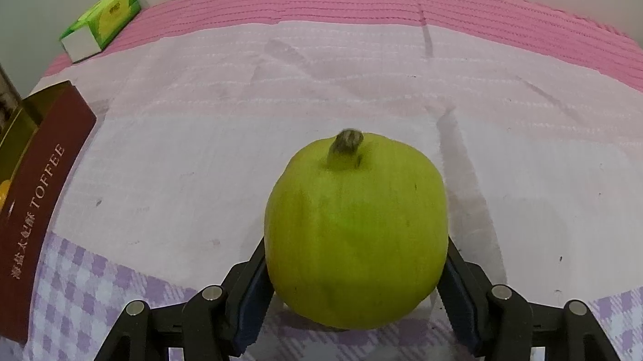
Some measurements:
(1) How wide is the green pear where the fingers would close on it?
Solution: 57 millimetres
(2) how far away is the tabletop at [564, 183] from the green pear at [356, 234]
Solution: 148 millimetres
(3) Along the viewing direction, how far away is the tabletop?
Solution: 141 millimetres
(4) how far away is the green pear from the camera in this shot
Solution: 72 millimetres
